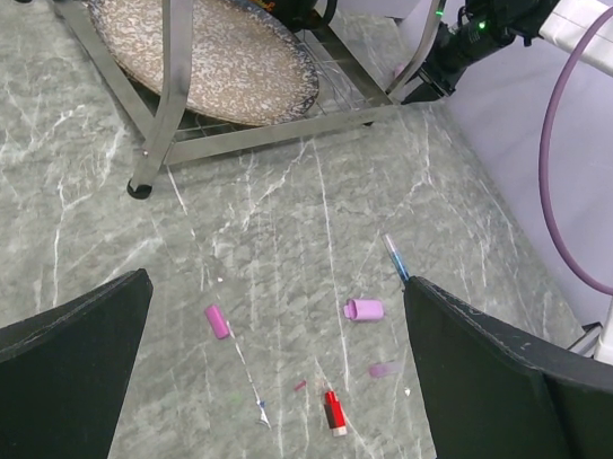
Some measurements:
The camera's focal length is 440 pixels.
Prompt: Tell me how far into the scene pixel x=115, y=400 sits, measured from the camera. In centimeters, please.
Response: 12.0

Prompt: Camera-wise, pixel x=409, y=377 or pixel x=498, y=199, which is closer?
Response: pixel x=409, y=377

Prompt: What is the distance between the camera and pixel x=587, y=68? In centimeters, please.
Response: 71.8

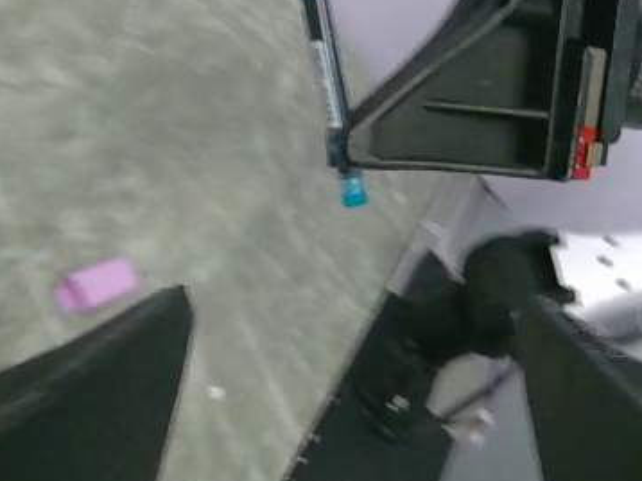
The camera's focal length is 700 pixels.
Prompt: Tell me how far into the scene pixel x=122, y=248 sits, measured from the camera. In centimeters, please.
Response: 45.5

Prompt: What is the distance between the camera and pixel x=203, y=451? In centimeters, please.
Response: 43.6

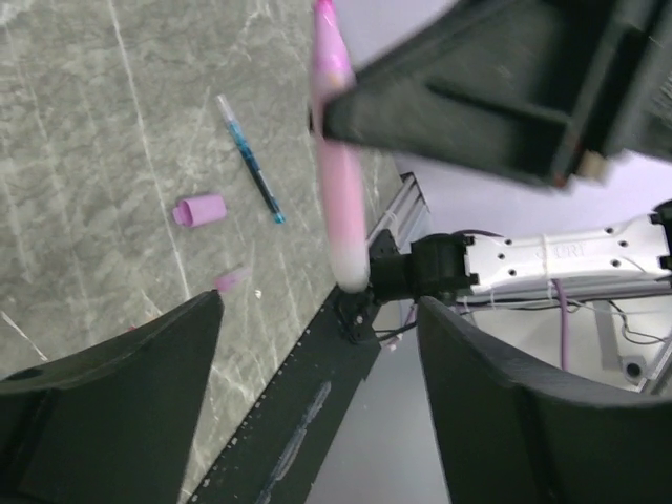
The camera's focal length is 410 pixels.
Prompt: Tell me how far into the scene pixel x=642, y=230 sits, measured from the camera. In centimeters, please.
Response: 41.8

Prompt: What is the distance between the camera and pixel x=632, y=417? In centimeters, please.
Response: 4.3

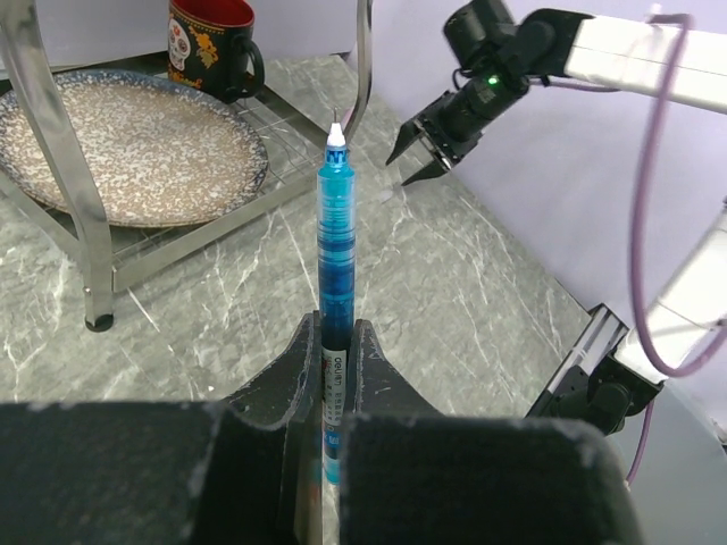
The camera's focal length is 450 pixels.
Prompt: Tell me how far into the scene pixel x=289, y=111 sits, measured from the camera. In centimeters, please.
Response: 64.5

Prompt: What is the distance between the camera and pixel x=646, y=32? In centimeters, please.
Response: 39.9

